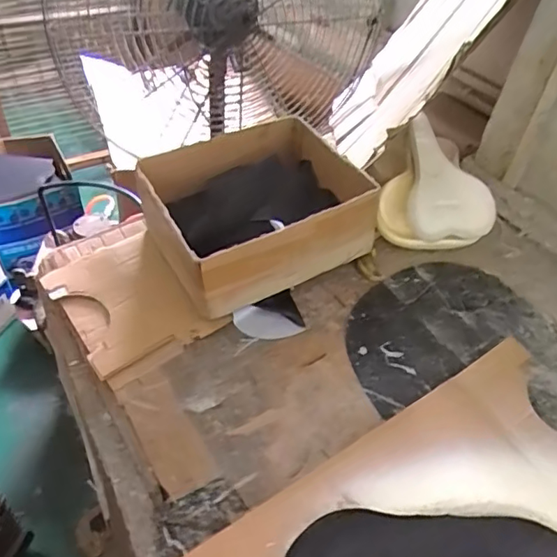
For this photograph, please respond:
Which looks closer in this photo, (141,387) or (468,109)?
(141,387)

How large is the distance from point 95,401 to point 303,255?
385 millimetres

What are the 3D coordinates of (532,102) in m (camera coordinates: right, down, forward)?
(0.452, -0.314, 0.969)

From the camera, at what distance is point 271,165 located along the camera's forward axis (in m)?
1.042

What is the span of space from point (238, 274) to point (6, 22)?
2.059 metres

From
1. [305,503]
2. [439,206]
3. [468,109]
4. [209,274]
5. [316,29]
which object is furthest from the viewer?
[468,109]

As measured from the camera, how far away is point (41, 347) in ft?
5.760

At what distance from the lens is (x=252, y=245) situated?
785 mm

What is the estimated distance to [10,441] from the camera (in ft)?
5.303

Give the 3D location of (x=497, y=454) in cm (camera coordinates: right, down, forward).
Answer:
(30.0, 24.0, 74.5)

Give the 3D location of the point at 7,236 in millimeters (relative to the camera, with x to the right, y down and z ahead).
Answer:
(-957, -149, 1914)

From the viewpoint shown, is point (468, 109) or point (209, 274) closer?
point (209, 274)

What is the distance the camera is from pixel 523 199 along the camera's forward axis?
1.058 meters

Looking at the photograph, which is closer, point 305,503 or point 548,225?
point 305,503

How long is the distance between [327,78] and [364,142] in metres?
0.241

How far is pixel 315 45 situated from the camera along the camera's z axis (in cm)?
118.9

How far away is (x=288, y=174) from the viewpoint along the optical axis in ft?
3.474

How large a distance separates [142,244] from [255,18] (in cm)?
50.7

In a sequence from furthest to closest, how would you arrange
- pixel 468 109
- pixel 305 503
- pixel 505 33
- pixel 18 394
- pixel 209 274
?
pixel 18 394 → pixel 468 109 → pixel 505 33 → pixel 209 274 → pixel 305 503

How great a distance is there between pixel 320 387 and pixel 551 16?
27.56 inches

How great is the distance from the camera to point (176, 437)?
756 millimetres

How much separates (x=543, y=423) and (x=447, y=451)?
0.153 meters

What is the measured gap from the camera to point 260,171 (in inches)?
40.97
